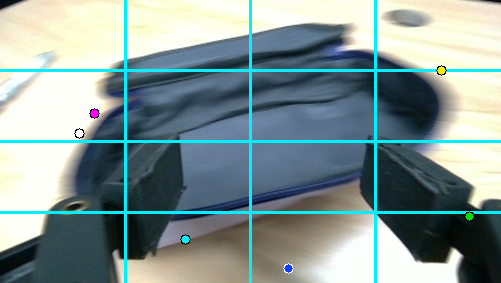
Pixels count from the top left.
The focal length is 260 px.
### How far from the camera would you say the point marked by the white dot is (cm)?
21.0 cm.

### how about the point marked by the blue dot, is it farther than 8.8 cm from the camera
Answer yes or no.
Yes.

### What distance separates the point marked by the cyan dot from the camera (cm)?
15.2 cm.

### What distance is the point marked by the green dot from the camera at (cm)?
6.4 cm.

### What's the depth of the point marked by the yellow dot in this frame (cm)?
24.8 cm.

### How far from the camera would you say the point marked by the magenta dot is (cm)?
22.4 cm.

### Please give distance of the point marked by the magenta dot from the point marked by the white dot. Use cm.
2.3 cm.

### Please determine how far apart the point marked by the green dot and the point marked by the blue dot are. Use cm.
9.8 cm.

